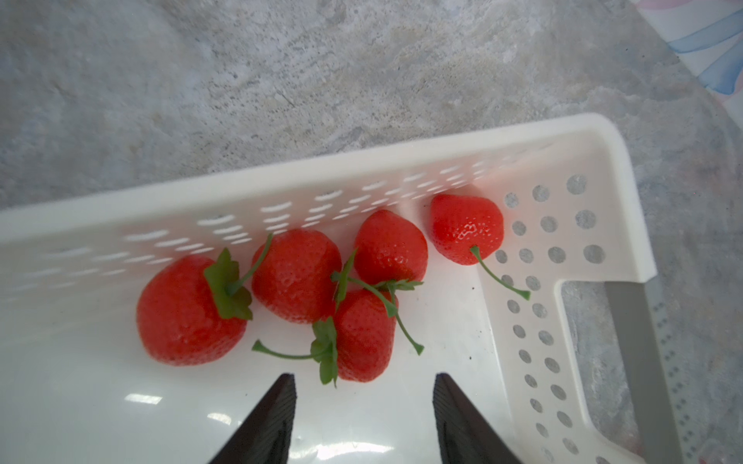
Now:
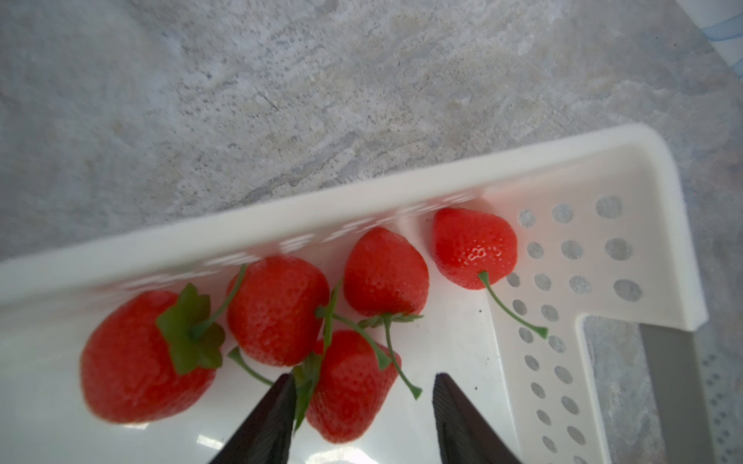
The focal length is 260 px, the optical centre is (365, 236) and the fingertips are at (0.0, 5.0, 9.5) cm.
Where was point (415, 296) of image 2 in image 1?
[416, 264]
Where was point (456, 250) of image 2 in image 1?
[450, 226]
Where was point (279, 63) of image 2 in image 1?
[295, 66]
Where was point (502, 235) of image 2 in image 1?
[490, 213]
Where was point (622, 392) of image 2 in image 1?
[603, 367]
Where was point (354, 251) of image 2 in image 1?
[363, 227]
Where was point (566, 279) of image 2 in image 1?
[545, 250]
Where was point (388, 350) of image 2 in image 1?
[394, 309]
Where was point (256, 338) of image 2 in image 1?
[284, 293]
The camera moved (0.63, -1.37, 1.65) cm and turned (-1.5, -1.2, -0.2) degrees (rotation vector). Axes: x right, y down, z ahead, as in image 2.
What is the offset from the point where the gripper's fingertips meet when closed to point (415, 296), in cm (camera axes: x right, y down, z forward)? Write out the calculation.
Same point in image 1: (416, 264)
Lens distortion: small
Without the rotation = (416, 264) rotated by (1.5, 1.2, 0.2) degrees = (421, 257)
Shift in y = 257 - 296 = -39 px
Pixels from centre = 257 - 236 = 21 px
Depth = (focal length × move down - pixels from centre × move ahead) / shift = (260 × (-1.37) - 21 × 1.65) / (-39) = (-356.2 - 34.65) / (-39) = -390.85 / (-39) = 10.0 cm
Right of the camera = (x - centre x) × depth / focal length = (415 - 365) × 10.0 / 260 = 1.9 cm
Down from the camera = (y - centre y) × depth / focal length = (296 - 236) × 10.0 / 260 = 2.3 cm
From the fingertips = (right, down, depth) - fingertips = (1.9, 2.3, 10.0) - (0.0, 5.0, 9.5) = (1.9, -2.7, 0.5) cm
Between the fingers? no
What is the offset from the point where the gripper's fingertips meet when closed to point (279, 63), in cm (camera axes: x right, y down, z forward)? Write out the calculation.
Same point in image 1: (295, 66)
Lens distortion: small
Without the rotation = (295, 66) rotated by (1.5, 1.2, 0.2) degrees = (300, 57)
Shift in x = 300 - 279 = 21 px
Pixels from centre = 300 - 365 = -65 px
Depth = (focal length × move right - pixels from centre × move ahead) / shift = (260 × 0.63 - (-65) × 1.65) / 21 = (163.8 - (-107.25)) / 21 = 271.05 / 21 = 12.9 cm
Right of the camera ≈ -4.3 cm
Down from the camera ≈ -8.1 cm
From the fingertips = (right, down, depth) - fingertips = (-4.3, -8.1, 12.9) - (0.0, 5.0, 9.5) = (-4.3, -13.1, 3.4) cm
Between the fingers? no
